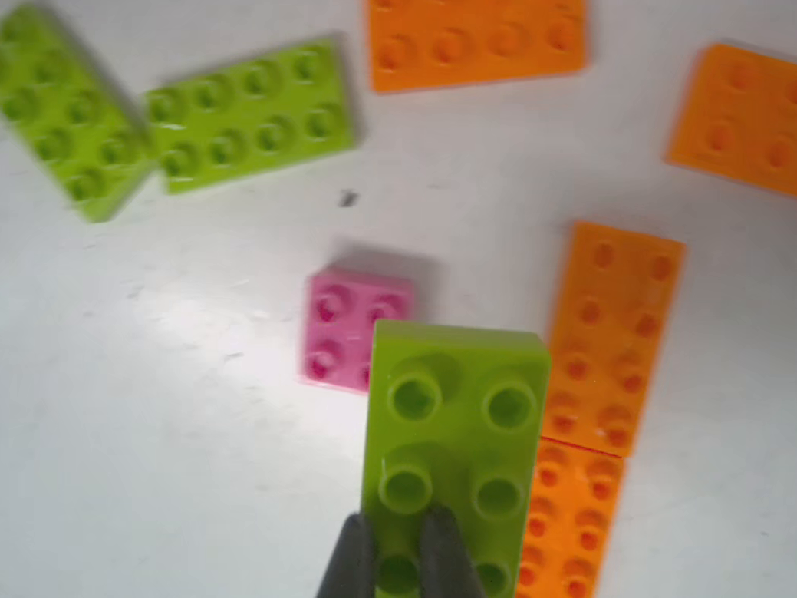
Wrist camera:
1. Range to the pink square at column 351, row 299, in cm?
15.2 centimetres.
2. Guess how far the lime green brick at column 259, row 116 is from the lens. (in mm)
157 millimetres.
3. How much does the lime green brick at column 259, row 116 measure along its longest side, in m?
0.061 metres.
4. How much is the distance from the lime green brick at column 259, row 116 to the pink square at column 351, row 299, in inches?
2.3 inches.
